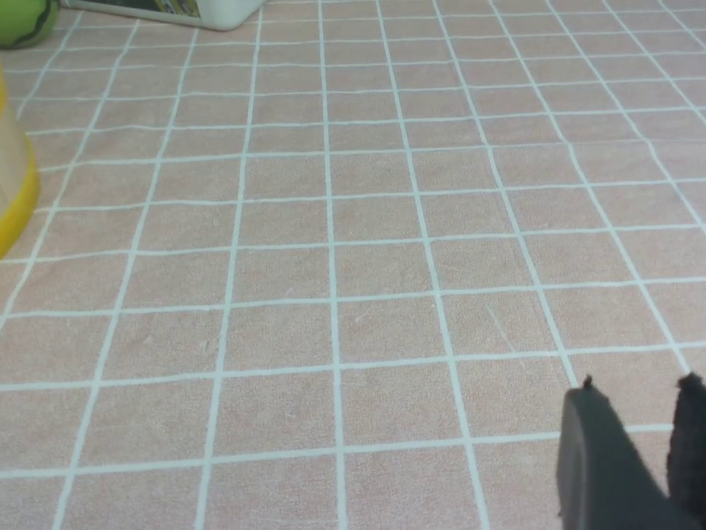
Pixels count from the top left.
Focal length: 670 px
Between the spot at pixel (490,141) and the spot at pixel (136,384), the one that comes first in depth is the spot at pixel (136,384).
From the spot at pixel (173,156) to the spot at pixel (136,384) it is 16.9 centimeters.
Measured from the camera, the spot at pixel (594,302) is 30.2 centimeters away.
The spot at pixel (313,178) appears at a camera distance of 37.9 centimeters.
